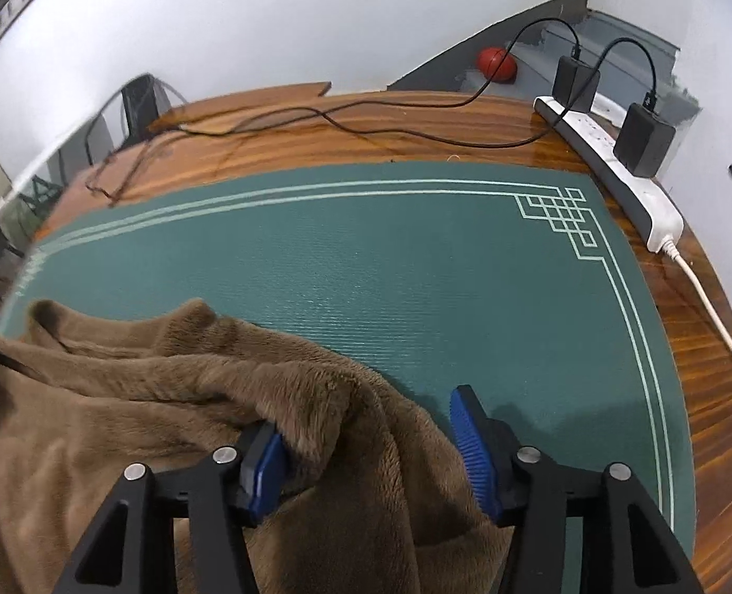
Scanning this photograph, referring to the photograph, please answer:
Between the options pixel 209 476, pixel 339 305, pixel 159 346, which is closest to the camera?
pixel 209 476

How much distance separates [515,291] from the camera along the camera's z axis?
20.4cm

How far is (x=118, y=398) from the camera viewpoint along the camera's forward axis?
13.4 centimetres

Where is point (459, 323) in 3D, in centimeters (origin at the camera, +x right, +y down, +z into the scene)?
(5.8, 1.6, 19.5)

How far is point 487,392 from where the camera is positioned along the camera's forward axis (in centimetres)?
16.8

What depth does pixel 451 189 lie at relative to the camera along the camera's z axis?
26.1 centimetres

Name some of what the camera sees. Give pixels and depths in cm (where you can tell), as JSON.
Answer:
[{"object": "polished wooden desk", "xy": [372, 150]}, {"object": "plush brown fleece garment", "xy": [173, 411], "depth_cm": 12.8}, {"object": "thin black cable", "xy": [288, 120]}]

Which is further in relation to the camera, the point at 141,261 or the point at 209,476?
the point at 141,261

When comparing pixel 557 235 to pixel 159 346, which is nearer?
pixel 159 346

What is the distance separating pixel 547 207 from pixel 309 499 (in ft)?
0.910

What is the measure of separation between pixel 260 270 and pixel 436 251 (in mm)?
130

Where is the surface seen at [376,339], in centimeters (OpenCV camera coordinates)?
(0.6, 2.6, 19.2)

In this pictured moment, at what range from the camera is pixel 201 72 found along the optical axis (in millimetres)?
1291

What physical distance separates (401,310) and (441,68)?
6.263 ft

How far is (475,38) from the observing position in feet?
4.304

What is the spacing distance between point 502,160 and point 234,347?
0.309m

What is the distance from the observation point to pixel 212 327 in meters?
0.167

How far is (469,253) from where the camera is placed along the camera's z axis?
8.84 inches
